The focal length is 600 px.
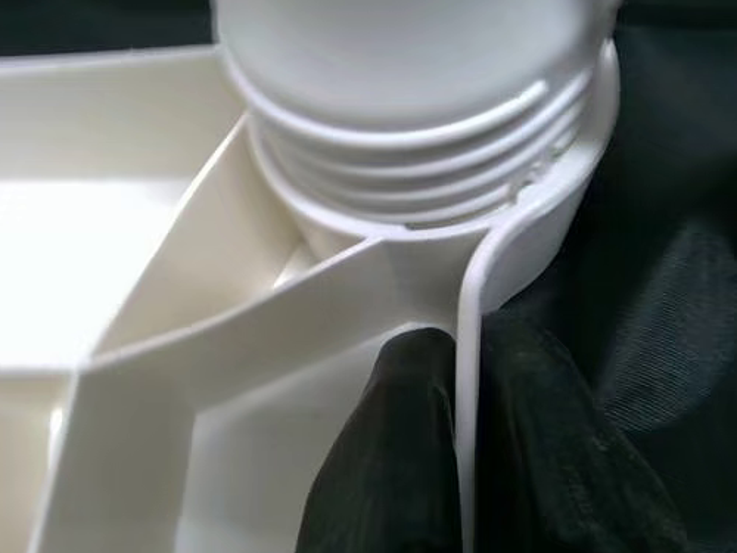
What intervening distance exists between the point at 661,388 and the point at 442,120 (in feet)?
0.20

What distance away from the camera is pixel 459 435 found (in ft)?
0.24

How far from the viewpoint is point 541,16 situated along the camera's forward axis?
75 mm

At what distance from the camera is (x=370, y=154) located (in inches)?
3.26

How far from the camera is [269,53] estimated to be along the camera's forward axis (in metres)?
0.08

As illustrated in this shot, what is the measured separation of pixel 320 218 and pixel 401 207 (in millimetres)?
16

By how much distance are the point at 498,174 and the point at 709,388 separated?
0.172ft

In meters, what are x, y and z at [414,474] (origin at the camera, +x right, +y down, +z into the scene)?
(0.005, 0.021, 0.060)

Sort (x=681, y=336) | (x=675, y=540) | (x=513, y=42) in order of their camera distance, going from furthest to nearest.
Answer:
(x=681, y=336)
(x=513, y=42)
(x=675, y=540)

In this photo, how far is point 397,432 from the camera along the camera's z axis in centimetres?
6.4

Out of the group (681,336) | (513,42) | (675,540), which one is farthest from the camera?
(681,336)

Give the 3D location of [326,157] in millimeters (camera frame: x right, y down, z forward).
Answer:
(-6, -17, 88)

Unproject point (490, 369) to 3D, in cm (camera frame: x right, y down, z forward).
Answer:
(1.6, 1.2, 7.3)

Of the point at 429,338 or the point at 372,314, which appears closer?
the point at 429,338

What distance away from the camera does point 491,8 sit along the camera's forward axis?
0.238 ft

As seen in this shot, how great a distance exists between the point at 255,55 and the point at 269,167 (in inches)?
0.84

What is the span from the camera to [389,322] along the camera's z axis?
11.4 cm

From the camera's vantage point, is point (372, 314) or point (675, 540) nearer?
point (675, 540)

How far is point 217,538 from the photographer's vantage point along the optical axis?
0.12 m

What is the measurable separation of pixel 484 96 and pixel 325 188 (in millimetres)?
29

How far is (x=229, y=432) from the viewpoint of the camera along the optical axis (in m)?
0.12

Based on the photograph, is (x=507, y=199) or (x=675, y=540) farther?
(x=507, y=199)

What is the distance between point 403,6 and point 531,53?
1.8cm
